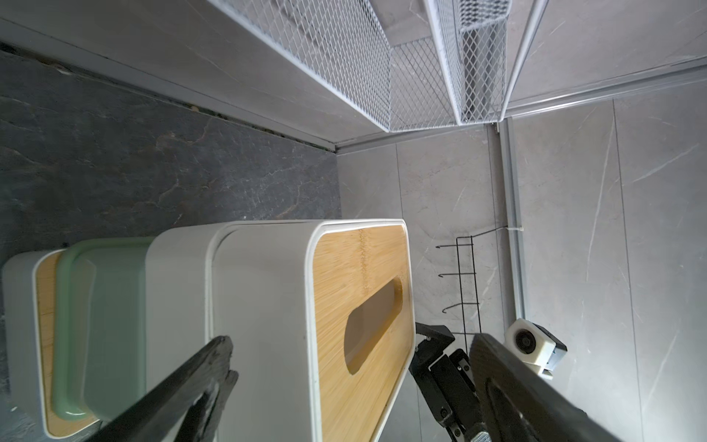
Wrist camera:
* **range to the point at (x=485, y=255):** 0.679 m.
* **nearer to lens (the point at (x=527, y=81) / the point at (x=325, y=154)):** The point at (x=527, y=81).
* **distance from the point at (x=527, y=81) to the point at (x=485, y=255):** 0.402 m.
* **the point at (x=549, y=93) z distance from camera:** 0.579 m.
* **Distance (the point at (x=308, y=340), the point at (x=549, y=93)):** 0.742 m.
